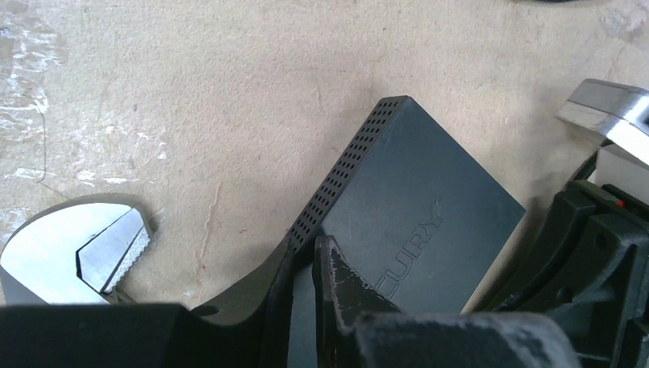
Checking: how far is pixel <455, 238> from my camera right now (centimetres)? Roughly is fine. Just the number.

17

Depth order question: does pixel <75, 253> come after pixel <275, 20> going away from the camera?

no

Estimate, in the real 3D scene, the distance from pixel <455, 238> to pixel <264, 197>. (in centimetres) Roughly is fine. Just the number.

10

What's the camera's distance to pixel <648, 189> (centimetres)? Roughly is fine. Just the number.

16

